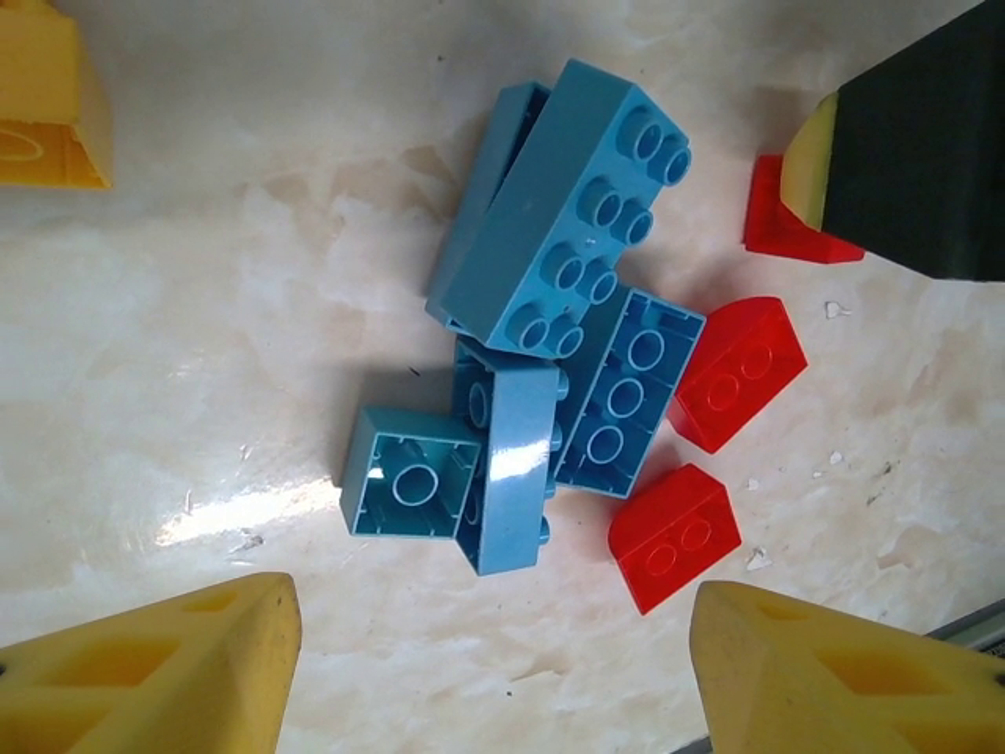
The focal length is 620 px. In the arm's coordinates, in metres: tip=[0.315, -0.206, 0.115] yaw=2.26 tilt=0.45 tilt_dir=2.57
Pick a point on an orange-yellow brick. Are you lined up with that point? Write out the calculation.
Orange-yellow brick: at (47, 95)
Going straight down, the gripper lands at: (365, 417)
Gap right in the image ~ -0.056 m
Gap up in the image ~ 0.076 m
Image right, in the arm's axes = (cos(yaw), sin(yaw)) = (cos(2.26), sin(2.26)) = (-0.636, 0.772)
Image up, in the arm's axes = (-sin(yaw), cos(yaw)) = (-0.772, -0.636)
Move = gap right * image right + gap up * image up = -0.056 * (-0.636, 0.772) + 0.076 * (-0.772, -0.636) = (-0.023, -0.092) m
Target = tip + move = (0.315, -0.206) + (-0.023, -0.092) = (0.292, -0.298) m
Distance to move = sqrt((-0.023)**2 + (-0.092)**2) = 0.095 m
Lined up (within 0.02 m)? 0.095 >= 0.02, so no
